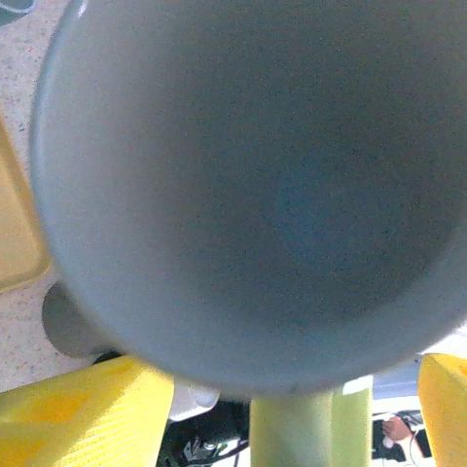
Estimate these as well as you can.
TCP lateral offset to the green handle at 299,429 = right: 0.001 m
